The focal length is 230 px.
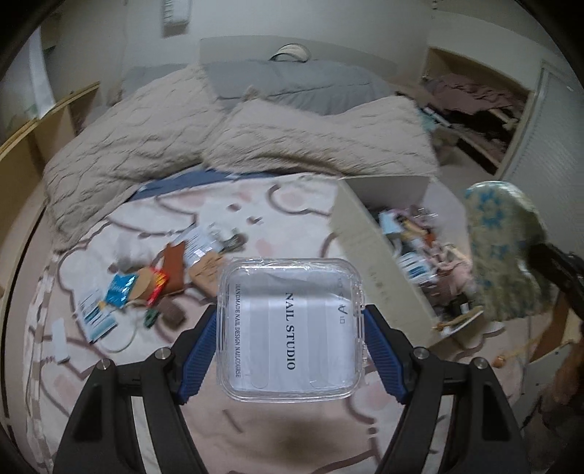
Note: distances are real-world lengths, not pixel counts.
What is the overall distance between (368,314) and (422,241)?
15.50 inches

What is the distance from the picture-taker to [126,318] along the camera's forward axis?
0.281 m

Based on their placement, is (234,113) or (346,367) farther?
(234,113)

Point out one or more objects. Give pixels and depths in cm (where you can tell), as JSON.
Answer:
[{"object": "clear plastic nail case", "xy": [290, 330]}, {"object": "patterned bedspread", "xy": [256, 208], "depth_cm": 46.2}]

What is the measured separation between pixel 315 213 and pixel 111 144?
1.913 ft

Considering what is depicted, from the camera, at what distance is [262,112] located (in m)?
0.623

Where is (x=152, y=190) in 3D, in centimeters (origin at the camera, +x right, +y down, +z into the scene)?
(-34.8, -14.9, 47.7)

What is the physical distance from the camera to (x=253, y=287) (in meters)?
0.113

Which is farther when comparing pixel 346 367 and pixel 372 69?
pixel 372 69

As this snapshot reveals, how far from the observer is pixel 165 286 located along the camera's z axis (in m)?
0.320

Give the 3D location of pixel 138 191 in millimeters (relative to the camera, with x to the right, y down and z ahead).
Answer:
(-395, -152, 475)

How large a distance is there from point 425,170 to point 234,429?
67.4 cm

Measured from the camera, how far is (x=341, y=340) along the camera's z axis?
4.00 inches

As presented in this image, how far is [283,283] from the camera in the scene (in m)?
0.114

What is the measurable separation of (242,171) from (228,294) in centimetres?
48.1

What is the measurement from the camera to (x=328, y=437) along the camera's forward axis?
210 mm

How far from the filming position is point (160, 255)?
14.41 inches
